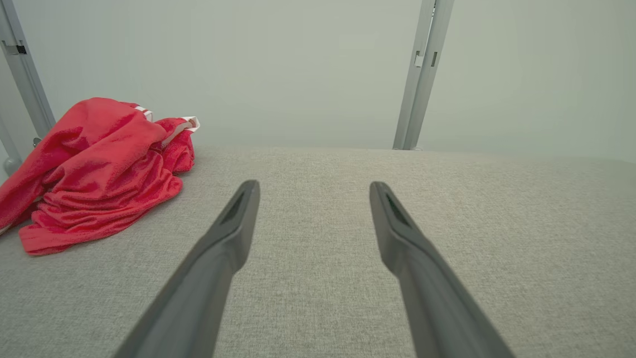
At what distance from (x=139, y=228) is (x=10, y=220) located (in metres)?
0.138

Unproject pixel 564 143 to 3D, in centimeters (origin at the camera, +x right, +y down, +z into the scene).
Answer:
(73.8, -10.6, 82.6)

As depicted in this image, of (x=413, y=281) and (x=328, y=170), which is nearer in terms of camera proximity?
(x=413, y=281)

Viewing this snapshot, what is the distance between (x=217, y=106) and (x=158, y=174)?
460 mm

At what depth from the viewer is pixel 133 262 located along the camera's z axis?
0.234 meters

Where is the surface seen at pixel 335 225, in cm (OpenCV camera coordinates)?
(1.9, 4.9, 29.0)

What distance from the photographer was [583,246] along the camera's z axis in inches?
11.25

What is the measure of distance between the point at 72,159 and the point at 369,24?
0.636 meters

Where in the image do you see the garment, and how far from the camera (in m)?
[86, 173], 0.258 m

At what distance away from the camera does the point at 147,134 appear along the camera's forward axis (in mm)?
290

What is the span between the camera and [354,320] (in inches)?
8.11

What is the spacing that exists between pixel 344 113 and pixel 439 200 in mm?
461

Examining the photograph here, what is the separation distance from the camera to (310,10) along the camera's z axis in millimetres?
615

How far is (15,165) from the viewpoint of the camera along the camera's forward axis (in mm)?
605

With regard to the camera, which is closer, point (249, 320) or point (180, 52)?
point (249, 320)

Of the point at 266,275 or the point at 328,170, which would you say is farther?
the point at 328,170

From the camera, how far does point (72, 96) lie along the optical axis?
0.672 meters

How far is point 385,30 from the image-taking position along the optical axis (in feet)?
2.122
